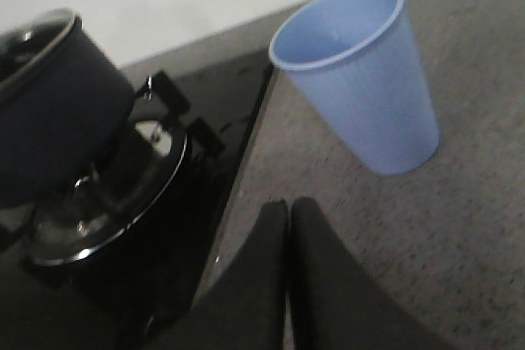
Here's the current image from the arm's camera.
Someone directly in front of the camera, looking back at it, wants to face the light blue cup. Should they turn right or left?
Left.
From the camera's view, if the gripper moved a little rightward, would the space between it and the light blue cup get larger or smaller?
Smaller.
